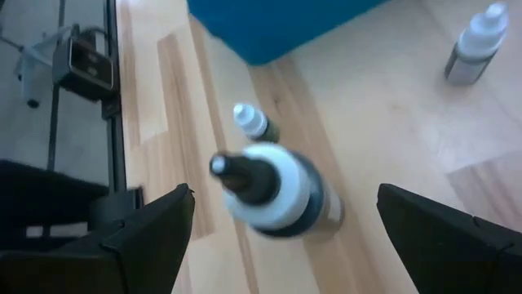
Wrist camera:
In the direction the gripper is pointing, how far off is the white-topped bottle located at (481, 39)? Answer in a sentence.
The forward distance from the fingertips along the tool axis to the white-topped bottle located at (481, 39) is 0.042 meters.

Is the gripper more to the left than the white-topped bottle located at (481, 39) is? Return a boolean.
true

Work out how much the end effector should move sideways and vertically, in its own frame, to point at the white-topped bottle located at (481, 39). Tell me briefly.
Shift 0.096 meters right and 0.061 meters up.

